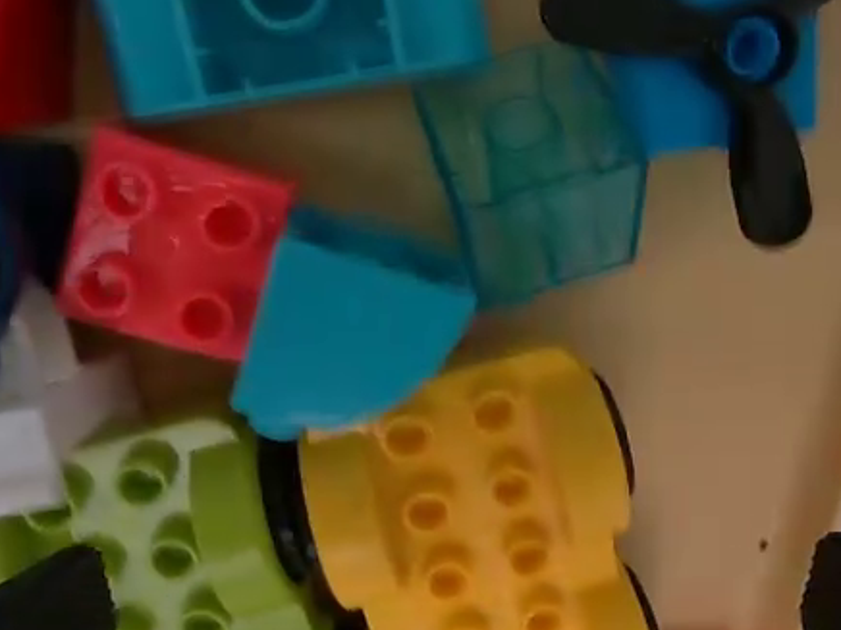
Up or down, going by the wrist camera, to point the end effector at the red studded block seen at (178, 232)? up
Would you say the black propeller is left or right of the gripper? right
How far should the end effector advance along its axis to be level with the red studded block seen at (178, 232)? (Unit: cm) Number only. 4.9
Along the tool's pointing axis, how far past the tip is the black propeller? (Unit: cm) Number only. 6.0
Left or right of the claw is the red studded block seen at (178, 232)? left
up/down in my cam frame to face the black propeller up
